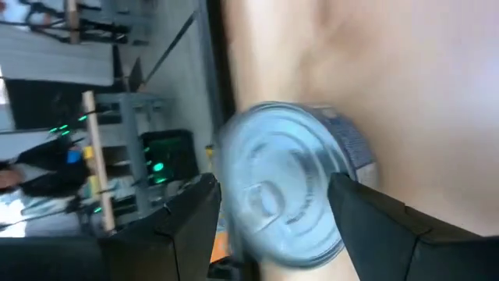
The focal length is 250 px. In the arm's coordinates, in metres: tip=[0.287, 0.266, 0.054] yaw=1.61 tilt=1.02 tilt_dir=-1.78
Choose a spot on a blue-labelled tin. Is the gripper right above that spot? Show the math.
Blue-labelled tin: at (281, 196)
Spot straight below the gripper: (302, 181)
Gap right in the picture ≈ -0.011 m
Gap up in the picture ≈ -0.010 m
Picture right, in the arm's axes = (cos(yaw), sin(yaw)) = (cos(1.61), sin(1.61)) = (-0.039, 0.999)
Picture up, in the arm's axes = (-sin(yaw), cos(yaw)) = (-0.999, -0.039)
Move = gap right × picture right + gap up × picture up = -0.011 × (-0.039, 0.999) + (-0.010) × (-0.999, -0.039) = (0.010, -0.011) m
New position = tip + move = (0.287, 0.266) + (0.010, -0.011) = (0.297, 0.255) m
Distance to move = √(0.010² + (-0.011)²) = 0.015 m
Lined up (within 0.02 m)? 0.015 < 0.02, so yes
